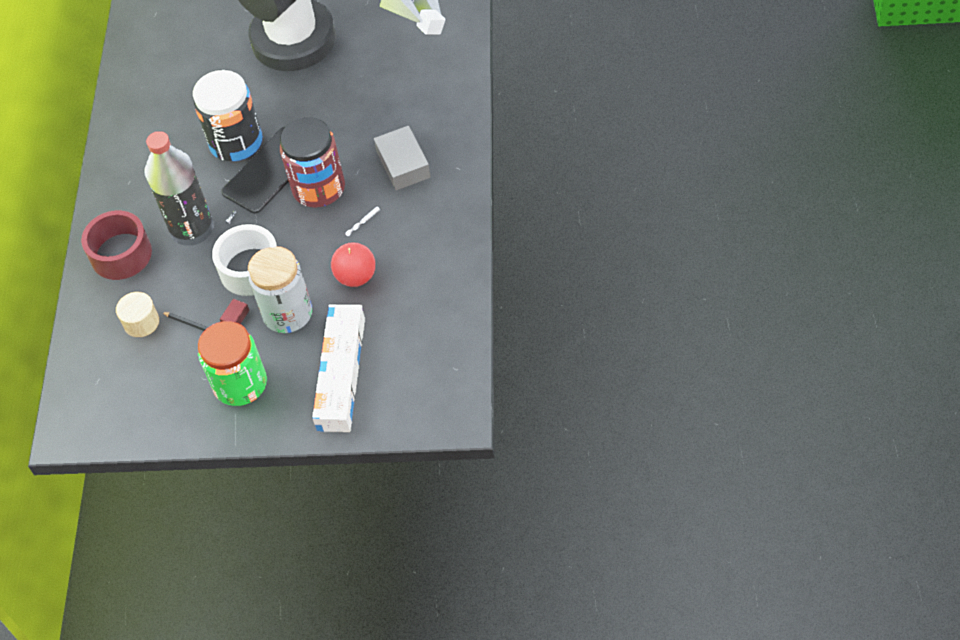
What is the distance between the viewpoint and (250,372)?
211.2cm

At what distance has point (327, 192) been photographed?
2314 mm

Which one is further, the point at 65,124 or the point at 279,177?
the point at 65,124

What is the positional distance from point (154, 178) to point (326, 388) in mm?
391

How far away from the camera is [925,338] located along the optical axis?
2.98 metres

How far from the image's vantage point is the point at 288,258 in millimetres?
2145

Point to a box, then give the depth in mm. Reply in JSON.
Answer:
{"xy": [339, 368], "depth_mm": 2141}

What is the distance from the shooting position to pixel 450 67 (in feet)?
8.12

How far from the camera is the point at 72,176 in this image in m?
2.97

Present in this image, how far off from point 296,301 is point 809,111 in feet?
5.05

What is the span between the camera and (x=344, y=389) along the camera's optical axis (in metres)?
2.12

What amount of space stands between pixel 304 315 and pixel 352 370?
0.12 m

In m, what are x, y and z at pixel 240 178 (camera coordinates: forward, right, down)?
(2.374, -0.362, -0.214)

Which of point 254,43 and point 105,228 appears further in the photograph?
point 254,43

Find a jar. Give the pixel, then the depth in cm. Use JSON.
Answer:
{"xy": [231, 363], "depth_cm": 207.5}

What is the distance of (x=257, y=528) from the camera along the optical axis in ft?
9.43

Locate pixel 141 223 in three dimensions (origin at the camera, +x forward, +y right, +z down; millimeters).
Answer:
(2291, -494, -141)

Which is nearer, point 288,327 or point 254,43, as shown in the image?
point 288,327

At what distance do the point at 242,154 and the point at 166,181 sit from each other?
0.696ft
